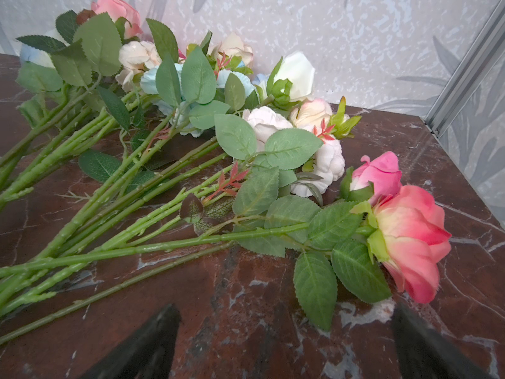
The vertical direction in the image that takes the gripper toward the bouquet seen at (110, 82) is up.
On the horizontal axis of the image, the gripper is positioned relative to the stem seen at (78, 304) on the right.
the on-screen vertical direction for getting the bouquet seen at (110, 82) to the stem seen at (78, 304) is down
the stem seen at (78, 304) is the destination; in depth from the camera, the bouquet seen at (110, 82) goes closer
